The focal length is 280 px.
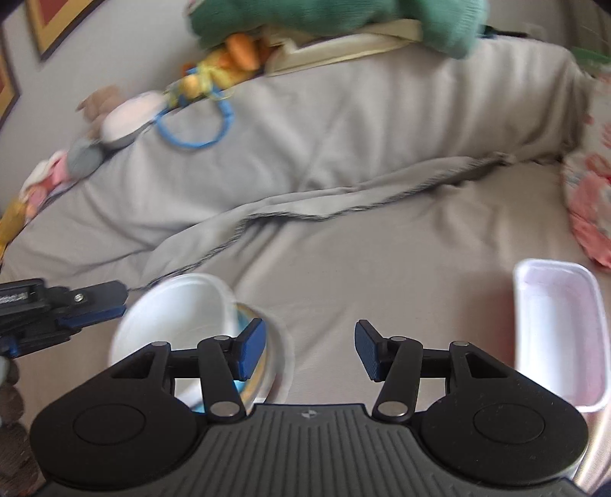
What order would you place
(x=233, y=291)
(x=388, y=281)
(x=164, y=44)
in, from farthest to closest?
1. (x=164, y=44)
2. (x=233, y=291)
3. (x=388, y=281)

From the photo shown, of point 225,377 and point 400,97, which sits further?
point 400,97

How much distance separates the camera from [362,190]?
1.824ft

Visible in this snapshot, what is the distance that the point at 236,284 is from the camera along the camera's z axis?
443 millimetres

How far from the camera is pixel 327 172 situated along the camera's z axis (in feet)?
1.772

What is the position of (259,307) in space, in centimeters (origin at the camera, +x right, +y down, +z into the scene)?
(-7.1, 6.8, 39.1)

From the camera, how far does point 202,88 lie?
1.464 feet

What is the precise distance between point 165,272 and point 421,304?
1.626 ft

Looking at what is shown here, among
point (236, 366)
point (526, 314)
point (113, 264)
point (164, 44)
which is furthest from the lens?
point (113, 264)

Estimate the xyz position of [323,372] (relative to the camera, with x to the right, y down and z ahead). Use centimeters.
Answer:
(1.4, 12.2, 29.1)

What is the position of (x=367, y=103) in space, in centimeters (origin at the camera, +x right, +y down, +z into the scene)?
(10.4, -28.2, 45.6)

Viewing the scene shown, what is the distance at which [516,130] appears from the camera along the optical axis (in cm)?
43.5

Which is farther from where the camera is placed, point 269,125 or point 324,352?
point 269,125

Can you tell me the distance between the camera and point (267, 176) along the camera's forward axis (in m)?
0.549

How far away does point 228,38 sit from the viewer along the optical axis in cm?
39.5

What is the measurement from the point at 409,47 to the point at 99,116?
70.8 cm

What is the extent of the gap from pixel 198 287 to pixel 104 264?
26.67 inches

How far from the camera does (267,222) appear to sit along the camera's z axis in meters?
0.539

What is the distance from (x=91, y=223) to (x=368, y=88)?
2.582 feet

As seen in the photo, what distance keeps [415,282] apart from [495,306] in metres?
0.106

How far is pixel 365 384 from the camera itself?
0.267 meters

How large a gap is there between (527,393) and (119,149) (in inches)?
29.71
